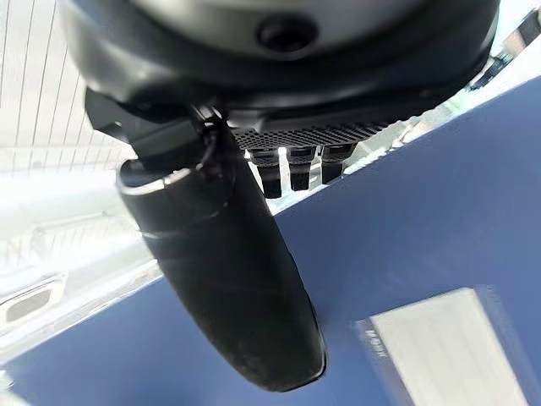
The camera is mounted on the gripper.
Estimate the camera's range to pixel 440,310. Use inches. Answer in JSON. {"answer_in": 4}
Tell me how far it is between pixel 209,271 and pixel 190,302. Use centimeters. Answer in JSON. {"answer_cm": 1}
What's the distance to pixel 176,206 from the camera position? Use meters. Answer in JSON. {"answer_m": 0.05}
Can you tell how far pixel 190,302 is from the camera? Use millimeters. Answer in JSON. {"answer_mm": 67}
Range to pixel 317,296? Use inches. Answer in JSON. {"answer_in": 4}
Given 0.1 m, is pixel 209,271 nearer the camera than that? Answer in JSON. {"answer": true}
